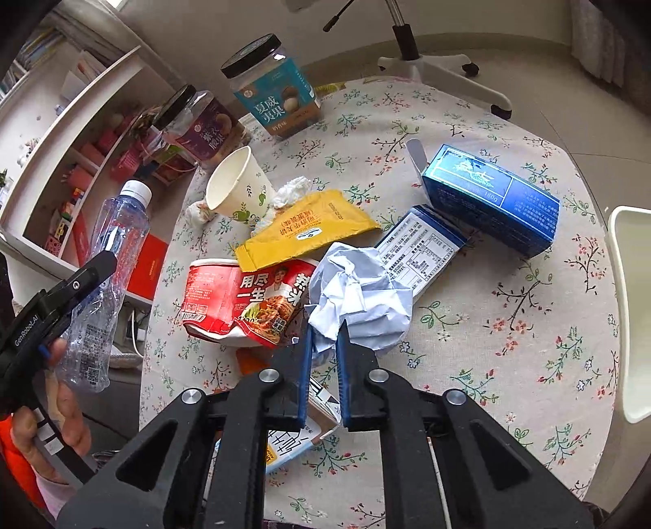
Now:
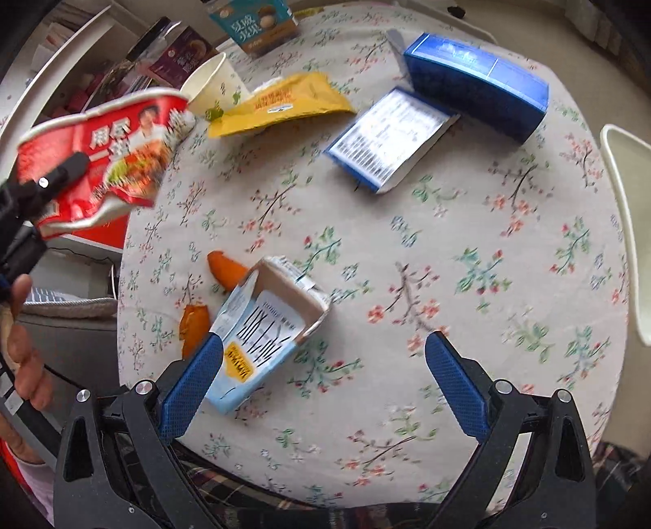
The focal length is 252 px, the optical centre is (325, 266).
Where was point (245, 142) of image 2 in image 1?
hidden
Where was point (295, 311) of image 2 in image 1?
[313, 420]
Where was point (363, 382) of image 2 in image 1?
[366, 470]
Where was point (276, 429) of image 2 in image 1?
[290, 497]
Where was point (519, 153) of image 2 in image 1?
[524, 270]
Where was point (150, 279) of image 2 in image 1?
[178, 353]
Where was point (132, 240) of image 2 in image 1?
[160, 310]
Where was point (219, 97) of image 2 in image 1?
[246, 200]
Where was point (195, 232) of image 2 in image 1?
hidden
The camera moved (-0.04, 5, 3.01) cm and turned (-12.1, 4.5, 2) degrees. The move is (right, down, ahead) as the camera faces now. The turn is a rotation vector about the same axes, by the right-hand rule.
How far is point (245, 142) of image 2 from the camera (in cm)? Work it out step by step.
Same point in image 1: hidden, so can't triangulate
Depth by eye: about 23.5 cm
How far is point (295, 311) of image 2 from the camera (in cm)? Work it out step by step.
Same point in image 1: (313, 420)
Lens distortion: too large to triangulate
Depth by eye: about 14.3 cm
